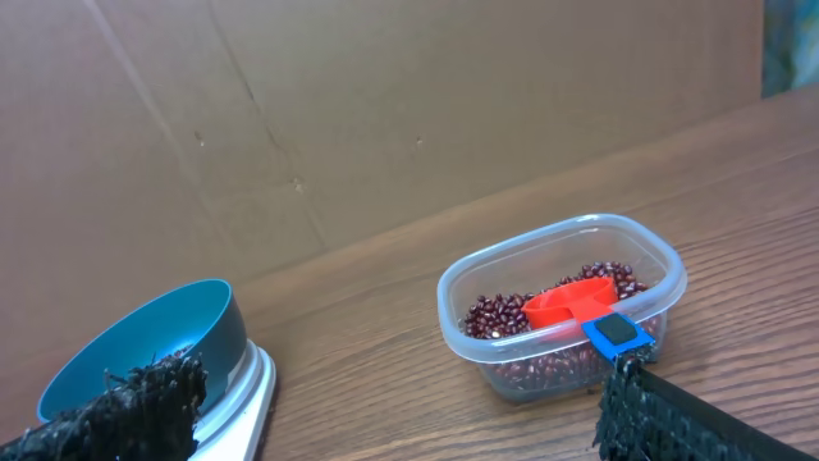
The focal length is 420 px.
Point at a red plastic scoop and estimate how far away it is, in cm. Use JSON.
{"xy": [579, 301], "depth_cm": 26.7}
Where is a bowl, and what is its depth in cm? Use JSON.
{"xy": [192, 318], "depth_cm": 44.1}
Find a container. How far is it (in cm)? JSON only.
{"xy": [541, 363], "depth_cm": 25.6}
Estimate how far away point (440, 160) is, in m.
0.596
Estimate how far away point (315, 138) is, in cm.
58.3
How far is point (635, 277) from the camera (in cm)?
30.9
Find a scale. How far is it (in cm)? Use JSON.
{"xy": [228, 429], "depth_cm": 34.0}
